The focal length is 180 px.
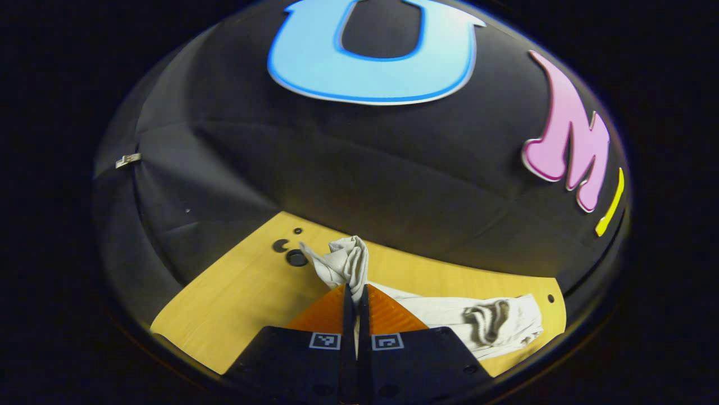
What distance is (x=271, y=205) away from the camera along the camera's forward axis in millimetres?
409

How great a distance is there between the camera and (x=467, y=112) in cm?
15.5

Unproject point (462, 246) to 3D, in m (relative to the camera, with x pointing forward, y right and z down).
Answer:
(0.307, 0.205, 0.090)

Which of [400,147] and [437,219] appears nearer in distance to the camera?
[400,147]

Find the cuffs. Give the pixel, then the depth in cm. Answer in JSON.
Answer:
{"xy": [344, 263], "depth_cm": 16.0}

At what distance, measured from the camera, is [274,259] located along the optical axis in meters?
0.311

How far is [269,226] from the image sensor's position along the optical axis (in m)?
0.390

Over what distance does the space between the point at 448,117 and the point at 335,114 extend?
0.142m

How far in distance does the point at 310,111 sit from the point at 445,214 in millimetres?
270

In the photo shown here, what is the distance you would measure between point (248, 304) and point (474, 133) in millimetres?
431

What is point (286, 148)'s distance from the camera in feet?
0.875

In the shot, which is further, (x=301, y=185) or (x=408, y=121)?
(x=301, y=185)

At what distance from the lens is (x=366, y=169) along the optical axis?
25.5cm

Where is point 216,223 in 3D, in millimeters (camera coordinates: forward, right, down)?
(390, -402, 54)

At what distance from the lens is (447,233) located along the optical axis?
29.7 centimetres

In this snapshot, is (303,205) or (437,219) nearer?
(437,219)

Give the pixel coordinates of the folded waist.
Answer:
(494, 320)

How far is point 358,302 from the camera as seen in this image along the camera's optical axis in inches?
4.43

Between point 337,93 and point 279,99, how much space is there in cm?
9.9
